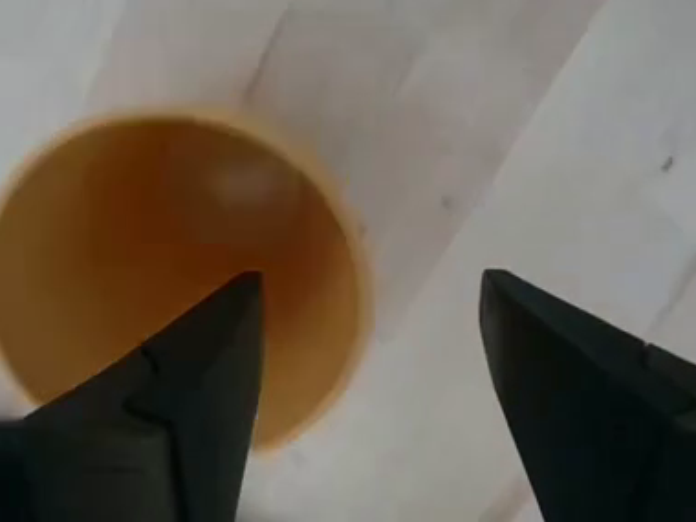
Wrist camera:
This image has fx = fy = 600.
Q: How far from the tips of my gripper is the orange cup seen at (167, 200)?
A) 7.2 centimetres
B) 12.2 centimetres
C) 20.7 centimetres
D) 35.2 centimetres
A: B
